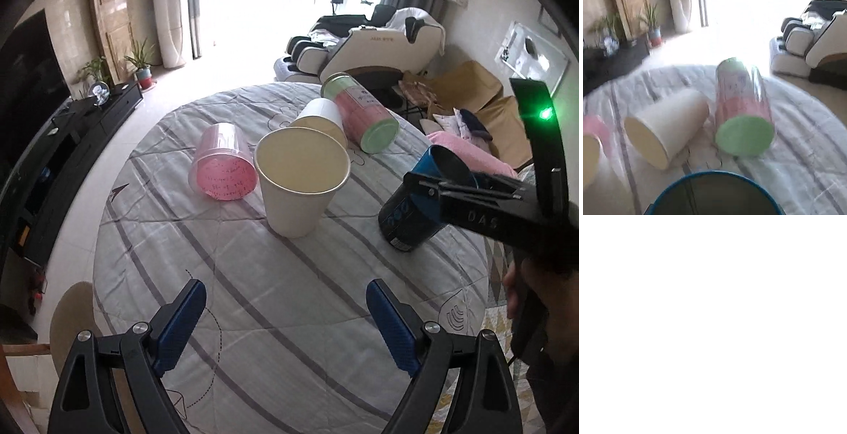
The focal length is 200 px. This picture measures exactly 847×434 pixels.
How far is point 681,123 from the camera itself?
0.211 metres

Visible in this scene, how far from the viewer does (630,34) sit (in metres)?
2.034

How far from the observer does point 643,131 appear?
0.190 metres

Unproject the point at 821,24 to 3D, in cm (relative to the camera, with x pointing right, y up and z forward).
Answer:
(87.0, 75.4, 142.4)

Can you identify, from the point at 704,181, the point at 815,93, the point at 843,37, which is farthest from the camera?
the point at 815,93

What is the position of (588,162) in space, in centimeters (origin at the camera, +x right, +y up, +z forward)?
(-10.7, -4.0, 14.0)

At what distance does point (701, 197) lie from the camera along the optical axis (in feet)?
0.324

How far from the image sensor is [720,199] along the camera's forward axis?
0.326 ft

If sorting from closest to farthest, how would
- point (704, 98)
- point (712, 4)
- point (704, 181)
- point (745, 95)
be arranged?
1. point (704, 181)
2. point (745, 95)
3. point (704, 98)
4. point (712, 4)

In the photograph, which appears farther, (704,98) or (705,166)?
(704,98)

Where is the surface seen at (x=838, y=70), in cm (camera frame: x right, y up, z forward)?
(100.2, 36.5, 141.2)

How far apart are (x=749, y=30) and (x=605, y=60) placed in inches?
69.50

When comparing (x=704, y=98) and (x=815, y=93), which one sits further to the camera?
(x=815, y=93)

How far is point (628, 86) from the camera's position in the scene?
362mm

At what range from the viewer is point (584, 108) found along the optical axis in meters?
0.330

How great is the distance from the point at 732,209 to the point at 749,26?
2864 millimetres

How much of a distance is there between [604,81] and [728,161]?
5.586 ft

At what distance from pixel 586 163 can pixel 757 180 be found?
0.570 feet

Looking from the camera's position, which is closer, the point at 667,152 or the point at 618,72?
the point at 667,152

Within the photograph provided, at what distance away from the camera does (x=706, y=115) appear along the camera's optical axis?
24.8cm

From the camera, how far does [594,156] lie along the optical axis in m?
0.141

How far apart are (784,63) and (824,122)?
1.460m

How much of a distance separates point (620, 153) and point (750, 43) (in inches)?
85.48
